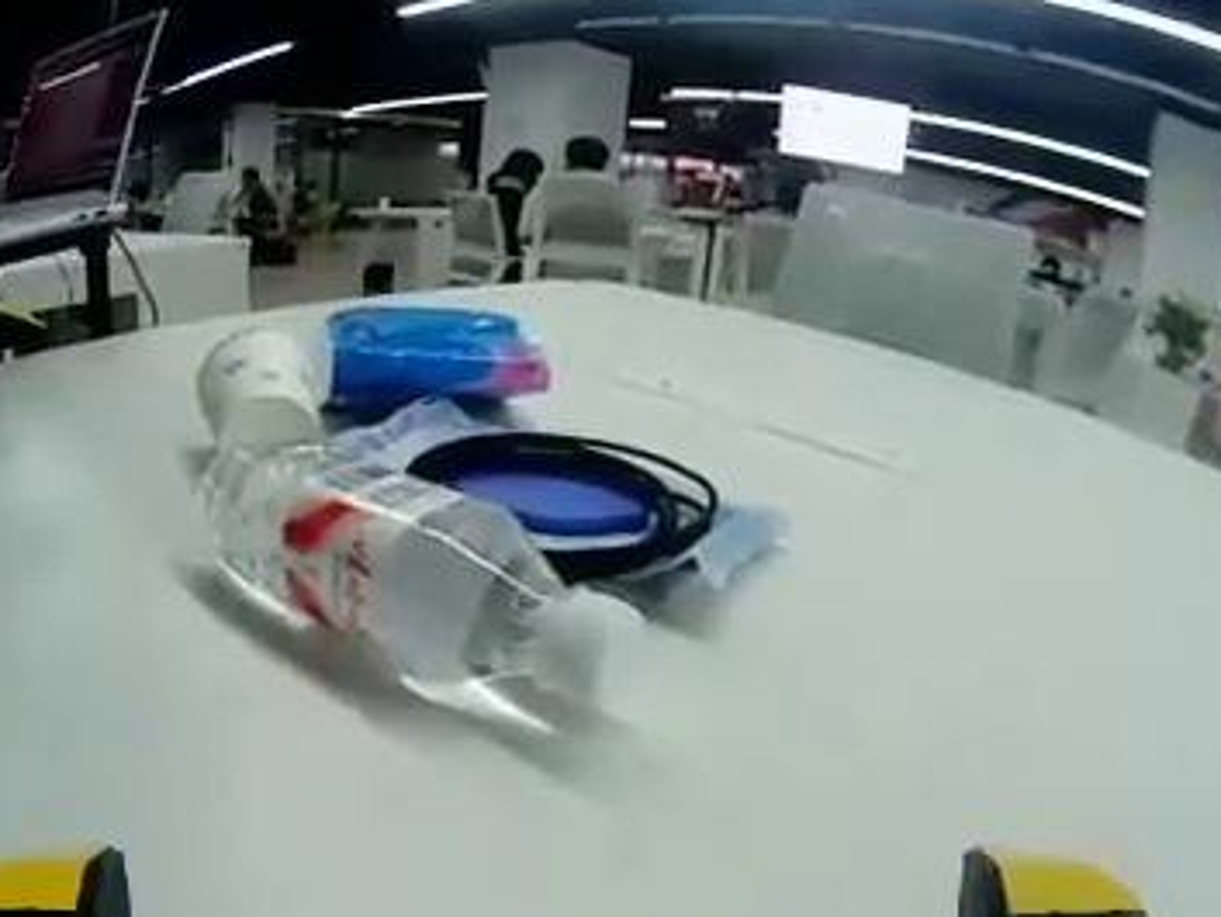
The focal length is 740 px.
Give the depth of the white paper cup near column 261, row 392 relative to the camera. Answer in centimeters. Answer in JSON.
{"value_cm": 33.6}
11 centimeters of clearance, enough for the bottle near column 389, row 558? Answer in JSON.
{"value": true}
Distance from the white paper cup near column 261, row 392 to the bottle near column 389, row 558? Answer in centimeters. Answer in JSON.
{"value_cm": 17.0}
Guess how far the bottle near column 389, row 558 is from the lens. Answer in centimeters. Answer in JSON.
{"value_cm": 21.4}
